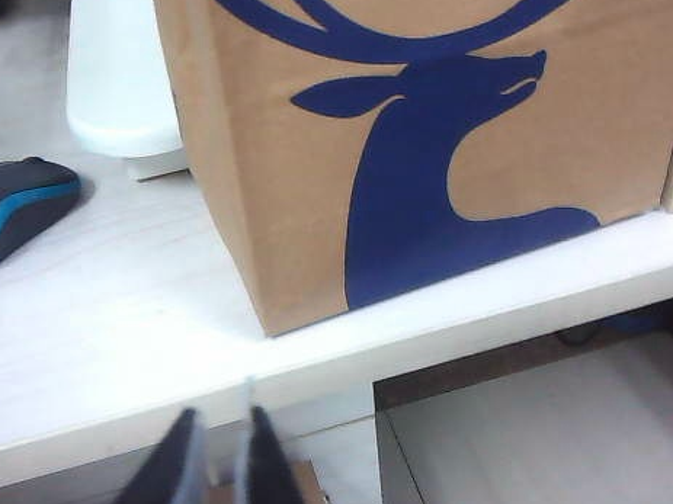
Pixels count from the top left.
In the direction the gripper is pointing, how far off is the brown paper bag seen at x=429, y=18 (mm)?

Around 165 mm.

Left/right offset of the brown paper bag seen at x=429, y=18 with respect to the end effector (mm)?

56 mm to the right.

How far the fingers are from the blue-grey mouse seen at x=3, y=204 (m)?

Around 0.29 m.

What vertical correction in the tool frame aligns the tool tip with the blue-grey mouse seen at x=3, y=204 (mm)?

109 mm down.

